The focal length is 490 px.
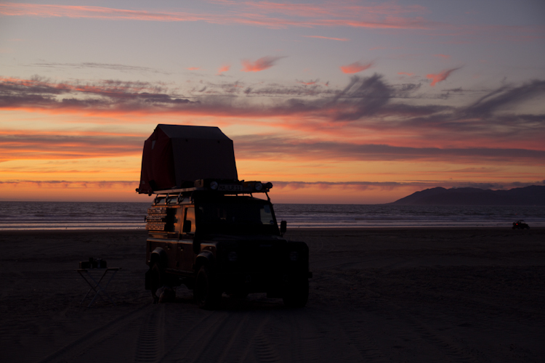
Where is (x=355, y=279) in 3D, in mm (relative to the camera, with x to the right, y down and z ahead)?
(2601, 3056, 15203)

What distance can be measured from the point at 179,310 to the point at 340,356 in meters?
4.51

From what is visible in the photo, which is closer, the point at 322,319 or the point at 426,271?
the point at 322,319

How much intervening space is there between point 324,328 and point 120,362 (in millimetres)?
3533

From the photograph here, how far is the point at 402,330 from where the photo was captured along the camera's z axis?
8328 mm

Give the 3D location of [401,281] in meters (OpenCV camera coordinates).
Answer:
(3.91, 3.03, 14.74)

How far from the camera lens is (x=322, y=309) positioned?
33.9 feet

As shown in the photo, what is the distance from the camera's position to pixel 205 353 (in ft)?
22.1

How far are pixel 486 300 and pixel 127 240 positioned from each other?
21.9 m

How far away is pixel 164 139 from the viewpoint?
1183 cm

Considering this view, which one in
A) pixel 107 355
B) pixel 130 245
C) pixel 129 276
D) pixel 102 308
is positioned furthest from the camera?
pixel 130 245

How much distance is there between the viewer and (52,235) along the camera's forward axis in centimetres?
3275

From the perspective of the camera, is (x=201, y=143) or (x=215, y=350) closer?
(x=215, y=350)

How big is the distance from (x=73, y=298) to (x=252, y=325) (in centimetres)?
530

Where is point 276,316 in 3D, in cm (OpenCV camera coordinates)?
(8, 265, 951)

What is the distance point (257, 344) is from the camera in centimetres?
731

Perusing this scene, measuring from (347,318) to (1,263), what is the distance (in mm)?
14911

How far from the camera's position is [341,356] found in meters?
6.69

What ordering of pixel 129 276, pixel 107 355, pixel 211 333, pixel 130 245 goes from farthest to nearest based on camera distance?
1. pixel 130 245
2. pixel 129 276
3. pixel 211 333
4. pixel 107 355

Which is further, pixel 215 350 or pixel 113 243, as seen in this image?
pixel 113 243

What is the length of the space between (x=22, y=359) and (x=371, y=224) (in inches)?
2051

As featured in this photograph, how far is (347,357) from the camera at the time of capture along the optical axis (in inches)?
262

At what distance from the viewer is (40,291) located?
493 inches
